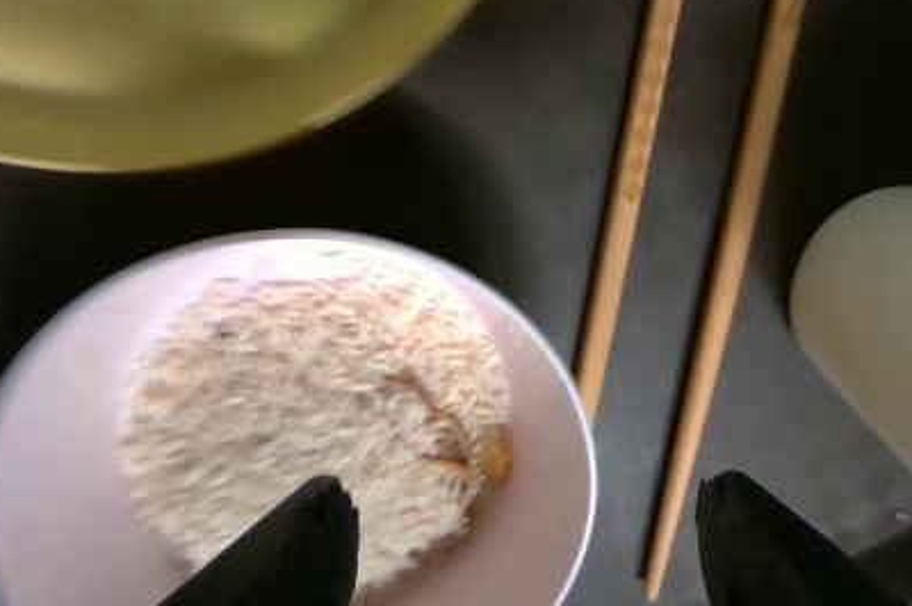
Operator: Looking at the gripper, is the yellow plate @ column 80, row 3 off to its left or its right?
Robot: Left.
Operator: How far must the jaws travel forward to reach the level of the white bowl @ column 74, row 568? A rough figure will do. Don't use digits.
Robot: Thirty-nine millimetres.
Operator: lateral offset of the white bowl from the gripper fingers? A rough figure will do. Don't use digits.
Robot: Left: ninety-four millimetres.
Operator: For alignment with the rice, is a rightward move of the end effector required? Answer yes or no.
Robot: No.
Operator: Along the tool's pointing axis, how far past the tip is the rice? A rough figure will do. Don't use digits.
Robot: Eighty-one millimetres.
